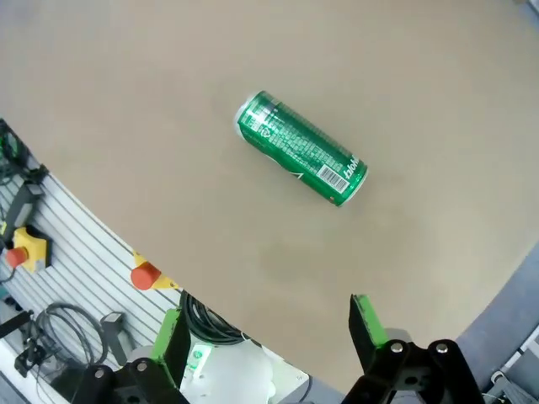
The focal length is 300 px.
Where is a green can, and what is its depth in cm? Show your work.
Position in the image: (268, 124)
Opposite edges: (242, 105), (357, 188)
Span in the image = sqrt((357 - 242)^2 + (188 - 105)^2) = 142 px
Physical span ≈ 13.4 cm
Depth = focal length * physical span / span in the image = 300 * 13.4 / 142 = 28.3 cm
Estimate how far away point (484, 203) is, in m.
0.31
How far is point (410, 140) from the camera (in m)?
0.31
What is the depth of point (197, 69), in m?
0.32
